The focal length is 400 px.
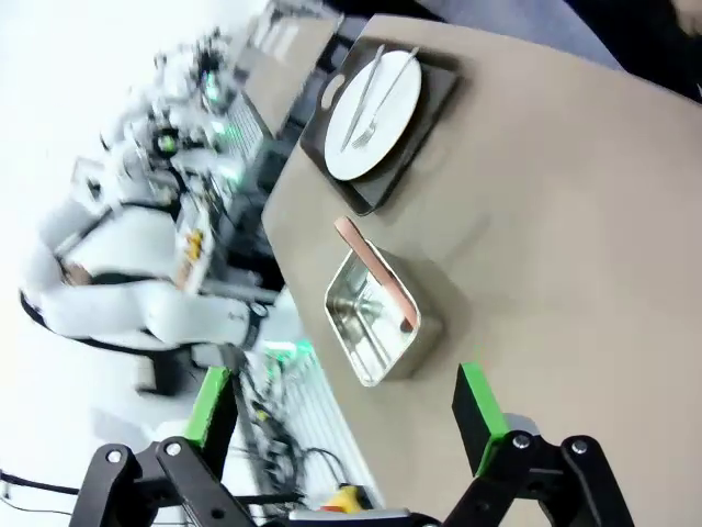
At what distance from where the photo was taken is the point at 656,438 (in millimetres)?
235

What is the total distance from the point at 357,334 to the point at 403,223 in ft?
0.56

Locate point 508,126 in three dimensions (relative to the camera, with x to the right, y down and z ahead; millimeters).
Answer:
(192, -176, 443)

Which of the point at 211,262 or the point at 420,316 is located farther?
the point at 211,262

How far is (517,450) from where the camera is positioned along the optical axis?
99 mm

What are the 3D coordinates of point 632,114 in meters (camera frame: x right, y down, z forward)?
(0.282, -0.157, 0.309)

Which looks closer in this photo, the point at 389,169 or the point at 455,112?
the point at 455,112

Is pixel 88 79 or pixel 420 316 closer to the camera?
pixel 420 316

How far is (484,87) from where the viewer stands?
486 millimetres

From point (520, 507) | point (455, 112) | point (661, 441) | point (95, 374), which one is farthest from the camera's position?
point (95, 374)

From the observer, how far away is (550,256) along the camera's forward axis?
1.204 feet

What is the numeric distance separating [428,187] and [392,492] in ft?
1.35

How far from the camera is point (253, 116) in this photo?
2.03 metres

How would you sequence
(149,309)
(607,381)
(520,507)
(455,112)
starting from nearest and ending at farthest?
(607,381) < (520,507) < (455,112) < (149,309)

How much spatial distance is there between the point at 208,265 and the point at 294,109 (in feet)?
3.17

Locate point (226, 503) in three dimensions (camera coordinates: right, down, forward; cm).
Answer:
(-3.0, 5.6, 8.1)

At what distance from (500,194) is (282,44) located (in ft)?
6.41

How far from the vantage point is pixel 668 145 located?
27.4cm

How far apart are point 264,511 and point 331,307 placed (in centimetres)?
66.0

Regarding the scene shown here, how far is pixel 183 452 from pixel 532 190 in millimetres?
413

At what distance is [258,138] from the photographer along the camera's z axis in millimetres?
1822

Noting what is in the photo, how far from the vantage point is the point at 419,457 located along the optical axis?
1.439 ft

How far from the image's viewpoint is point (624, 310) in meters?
0.29
